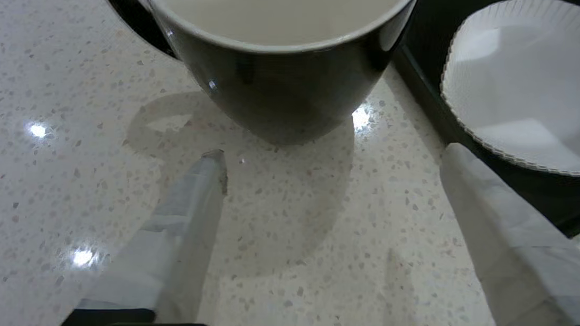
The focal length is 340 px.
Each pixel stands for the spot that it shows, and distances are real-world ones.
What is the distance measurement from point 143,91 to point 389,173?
0.15 meters

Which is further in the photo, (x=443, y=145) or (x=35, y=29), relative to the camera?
(x=35, y=29)

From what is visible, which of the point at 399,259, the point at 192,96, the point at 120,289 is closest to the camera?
the point at 120,289

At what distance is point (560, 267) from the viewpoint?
3.16 inches

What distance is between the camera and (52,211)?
0.623 ft

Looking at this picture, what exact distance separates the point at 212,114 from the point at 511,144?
0.541ft

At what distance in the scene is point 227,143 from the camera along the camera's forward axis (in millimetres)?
198

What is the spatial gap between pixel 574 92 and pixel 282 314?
20.2 cm

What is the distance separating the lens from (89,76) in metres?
0.22

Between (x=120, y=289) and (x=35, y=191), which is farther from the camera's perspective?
(x=35, y=191)

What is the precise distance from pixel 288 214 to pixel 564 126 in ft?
0.52

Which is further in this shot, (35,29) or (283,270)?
(35,29)

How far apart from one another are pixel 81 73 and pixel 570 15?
29.5 cm

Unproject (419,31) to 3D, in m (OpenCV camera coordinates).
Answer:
(0.079, -0.080, 0.210)

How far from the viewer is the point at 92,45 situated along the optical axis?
22.7cm

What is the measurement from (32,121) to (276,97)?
7.05 inches

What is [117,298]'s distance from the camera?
0.08 m

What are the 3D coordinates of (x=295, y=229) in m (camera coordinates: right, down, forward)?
(0.003, 0.035, 0.178)

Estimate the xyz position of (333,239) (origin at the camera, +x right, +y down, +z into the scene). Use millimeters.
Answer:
(22, 39, 175)

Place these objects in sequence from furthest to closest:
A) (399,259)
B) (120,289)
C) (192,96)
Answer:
(192,96), (399,259), (120,289)

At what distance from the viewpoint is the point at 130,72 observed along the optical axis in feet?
0.72

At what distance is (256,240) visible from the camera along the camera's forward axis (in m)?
0.18

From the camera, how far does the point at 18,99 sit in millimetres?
216
